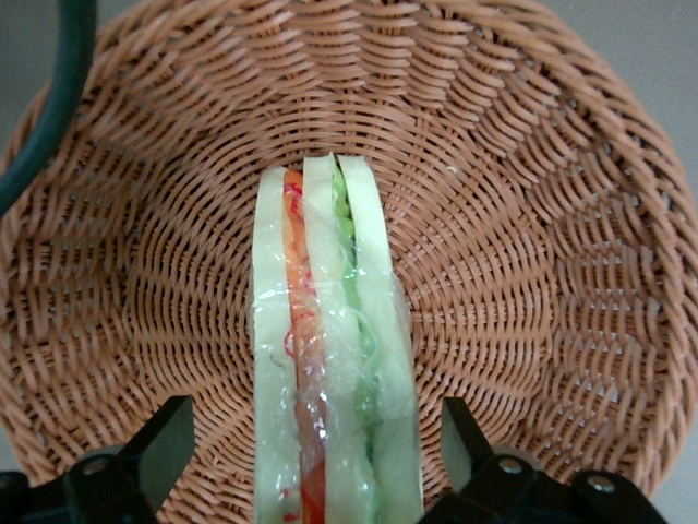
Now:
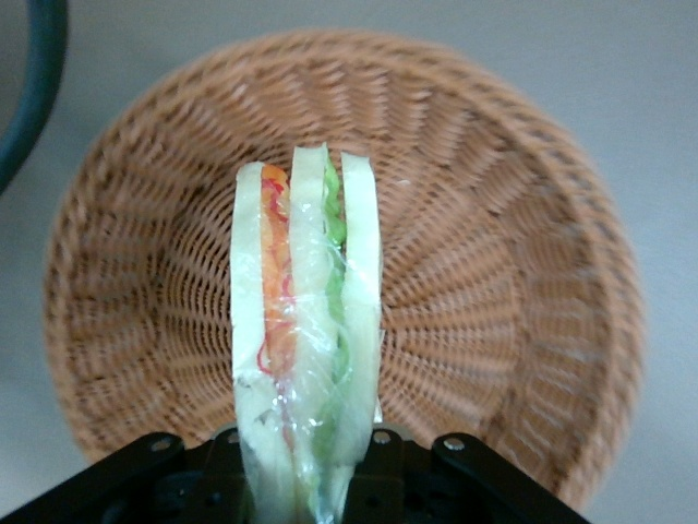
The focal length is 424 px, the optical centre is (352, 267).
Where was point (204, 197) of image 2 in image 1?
[209, 144]
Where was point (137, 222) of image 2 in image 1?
[121, 158]
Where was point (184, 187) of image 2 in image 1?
[187, 127]
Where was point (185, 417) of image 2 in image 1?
[142, 401]
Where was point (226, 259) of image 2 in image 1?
[223, 223]
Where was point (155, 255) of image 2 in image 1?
[135, 204]
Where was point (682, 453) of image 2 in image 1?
[678, 506]
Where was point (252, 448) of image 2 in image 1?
moved
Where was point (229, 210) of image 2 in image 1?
[237, 166]
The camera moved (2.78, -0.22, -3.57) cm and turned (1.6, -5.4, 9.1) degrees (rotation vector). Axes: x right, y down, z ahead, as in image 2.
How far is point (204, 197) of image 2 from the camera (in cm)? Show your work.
Same point in image 1: (209, 144)
Lens distortion: small
Corrected for the turn = (209, 144) rotated by (-1.6, 5.4, -9.1) degrees = (237, 180)
Disparity in x = 237 − 204 = 33 px
Pixels from centre = 237 − 352 = -115 px
Depth = (focal length × move right − pixels from centre × move ahead) ÷ disparity = (424 × 2.78 − (-115) × (-3.57)) ÷ 33 = (1178.72 − 410.55) ÷ 33 = 768.17 ÷ 33 = 23.3 cm
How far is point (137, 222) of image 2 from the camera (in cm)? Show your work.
Same point in image 1: (121, 158)
Lens distortion: small
Corrected for the turn = (121, 158) rotated by (-1.6, 5.4, -9.1) degrees = (159, 208)
Disparity in x = 159 − 137 = 22 px
Pixels from centre = 159 − 352 = -193 px
Depth = (focal length × move right − pixels from centre × move ahead) ÷ disparity = (424 × 2.78 − (-193) × (-3.57)) ÷ 22 = (1178.72 − 689.01) ÷ 22 = 489.71 ÷ 22 = 22.3 cm
